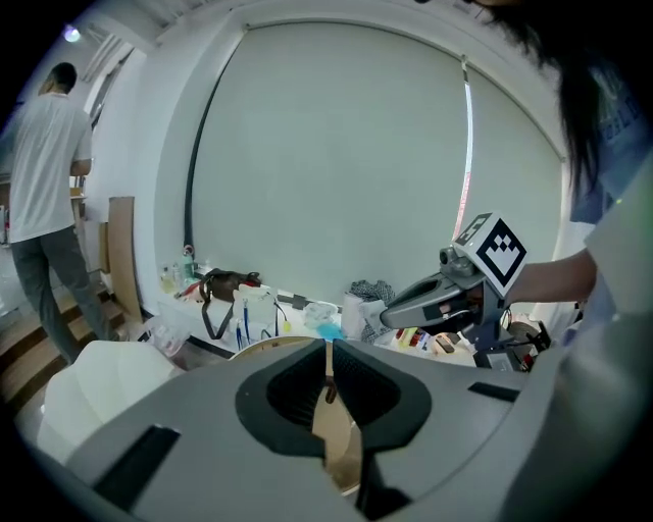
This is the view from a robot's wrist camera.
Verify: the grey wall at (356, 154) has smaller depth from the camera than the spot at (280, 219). Yes.
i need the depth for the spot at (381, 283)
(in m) Close to 0.749 m.
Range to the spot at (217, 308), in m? Roughly 0.778 m.
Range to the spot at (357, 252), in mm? 800 mm.
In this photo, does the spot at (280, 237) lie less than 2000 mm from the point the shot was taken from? Yes.
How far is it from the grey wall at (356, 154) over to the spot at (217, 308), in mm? Straight line: 1139 mm.
